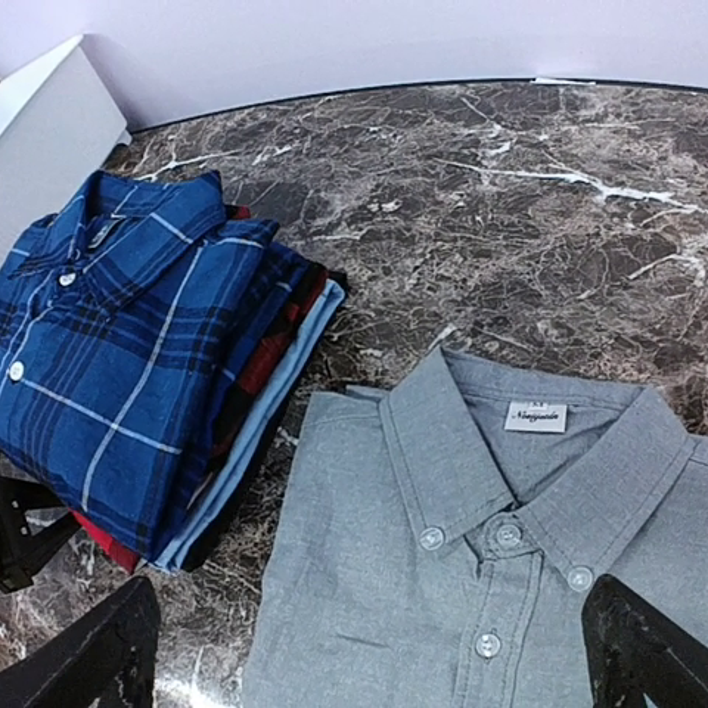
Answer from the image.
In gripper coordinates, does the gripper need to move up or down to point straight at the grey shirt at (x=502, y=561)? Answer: down
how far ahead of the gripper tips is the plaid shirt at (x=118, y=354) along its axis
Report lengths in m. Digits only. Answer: 0.183
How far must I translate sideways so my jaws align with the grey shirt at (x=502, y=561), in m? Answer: 0.064 right
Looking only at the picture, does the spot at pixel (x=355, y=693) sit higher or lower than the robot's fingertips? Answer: lower
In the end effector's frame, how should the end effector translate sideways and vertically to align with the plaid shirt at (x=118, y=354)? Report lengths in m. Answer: 0.149 left, then 0.030 down
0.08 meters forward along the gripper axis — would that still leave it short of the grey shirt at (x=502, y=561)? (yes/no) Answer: yes
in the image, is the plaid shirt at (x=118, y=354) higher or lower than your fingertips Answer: higher
